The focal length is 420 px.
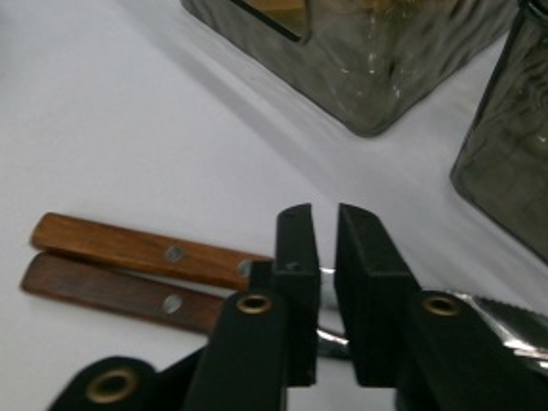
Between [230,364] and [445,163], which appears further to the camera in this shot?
[445,163]

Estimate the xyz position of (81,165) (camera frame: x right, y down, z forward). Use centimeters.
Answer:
(-8.7, -1.8, 19.0)

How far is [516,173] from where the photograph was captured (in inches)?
4.95

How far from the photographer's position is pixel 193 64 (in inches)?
8.39

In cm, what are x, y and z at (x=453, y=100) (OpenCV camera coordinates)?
(7.8, -4.6, 17.8)

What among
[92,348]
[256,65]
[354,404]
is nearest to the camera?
[354,404]

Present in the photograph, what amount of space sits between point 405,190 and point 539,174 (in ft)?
0.16

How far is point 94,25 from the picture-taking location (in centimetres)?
24.3

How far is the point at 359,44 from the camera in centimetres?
14.0

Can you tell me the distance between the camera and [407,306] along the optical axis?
0.221 feet

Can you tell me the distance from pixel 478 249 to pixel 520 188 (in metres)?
0.03

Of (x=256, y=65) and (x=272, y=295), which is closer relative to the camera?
(x=272, y=295)

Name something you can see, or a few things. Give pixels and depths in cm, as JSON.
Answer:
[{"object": "serrated blade", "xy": [518, 322], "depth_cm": 12.7}]

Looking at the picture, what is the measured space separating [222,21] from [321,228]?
0.12 metres

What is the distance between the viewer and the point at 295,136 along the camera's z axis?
0.591ft

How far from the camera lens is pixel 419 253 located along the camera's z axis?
0.15 meters

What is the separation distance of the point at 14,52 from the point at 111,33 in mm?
58

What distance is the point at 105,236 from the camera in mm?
156
